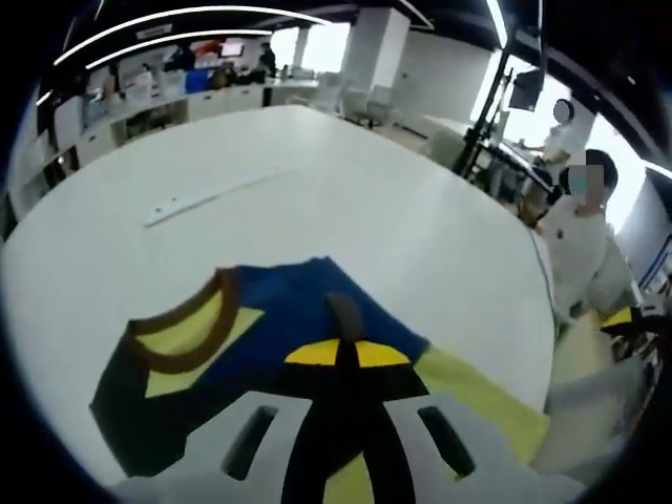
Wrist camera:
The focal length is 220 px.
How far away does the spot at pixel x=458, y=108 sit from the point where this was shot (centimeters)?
The depth is 342.2 cm.

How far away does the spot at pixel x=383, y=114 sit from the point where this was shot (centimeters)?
The depth is 285.1 cm.

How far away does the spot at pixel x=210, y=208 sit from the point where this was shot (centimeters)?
The depth is 28.5 cm.

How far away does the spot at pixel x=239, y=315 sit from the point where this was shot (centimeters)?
The depth is 18.2 cm.

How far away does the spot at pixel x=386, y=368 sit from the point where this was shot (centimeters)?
The depth is 7.5 cm.

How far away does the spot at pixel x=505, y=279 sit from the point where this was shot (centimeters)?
The depth is 30.2 cm.

